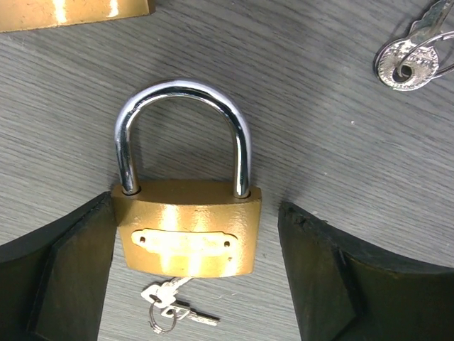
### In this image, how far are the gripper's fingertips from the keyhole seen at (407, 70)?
The gap is 10.1 cm.

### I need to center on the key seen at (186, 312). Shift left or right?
Left.

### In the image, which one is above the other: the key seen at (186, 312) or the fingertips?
The fingertips appear above the key seen at (186, 312) in the image.

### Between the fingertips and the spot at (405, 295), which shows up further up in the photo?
In the photo, the fingertips appear further up.

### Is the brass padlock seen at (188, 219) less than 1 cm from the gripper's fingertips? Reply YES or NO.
NO.

